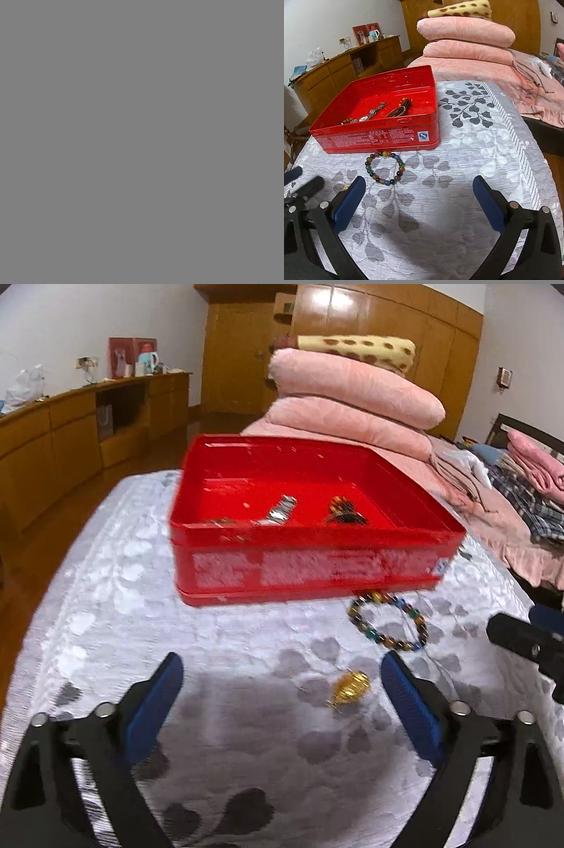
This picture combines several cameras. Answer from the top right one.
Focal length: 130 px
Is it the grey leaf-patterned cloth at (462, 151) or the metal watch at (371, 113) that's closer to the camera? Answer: the grey leaf-patterned cloth
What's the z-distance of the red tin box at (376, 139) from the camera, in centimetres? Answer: about 19.3 centimetres
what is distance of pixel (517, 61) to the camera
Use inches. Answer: about 23.3 inches
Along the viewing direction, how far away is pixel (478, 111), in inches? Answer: about 10.1 inches
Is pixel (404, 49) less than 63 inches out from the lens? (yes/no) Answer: no
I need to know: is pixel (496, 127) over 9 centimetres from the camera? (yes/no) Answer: yes
